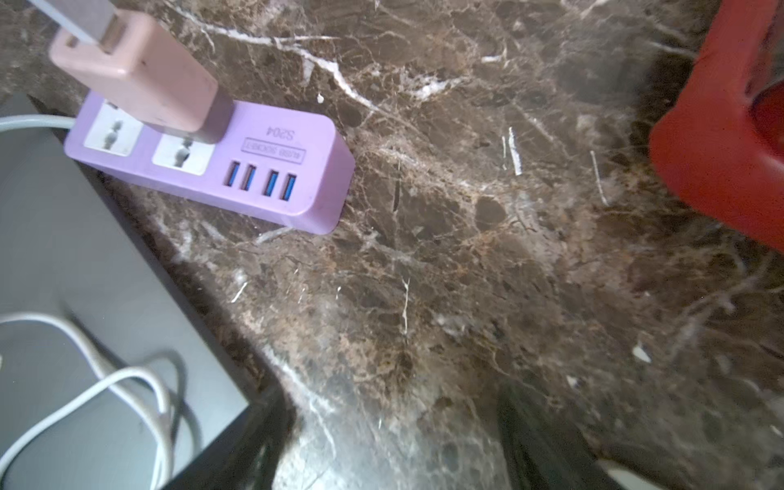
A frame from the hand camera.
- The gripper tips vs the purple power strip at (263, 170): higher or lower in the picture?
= lower
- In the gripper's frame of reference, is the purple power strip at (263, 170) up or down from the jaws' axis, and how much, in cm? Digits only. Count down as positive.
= -5.8
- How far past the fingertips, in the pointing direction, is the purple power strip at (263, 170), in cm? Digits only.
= 6.9
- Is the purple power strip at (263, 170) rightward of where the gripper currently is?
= no
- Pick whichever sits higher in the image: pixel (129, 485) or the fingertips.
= the fingertips
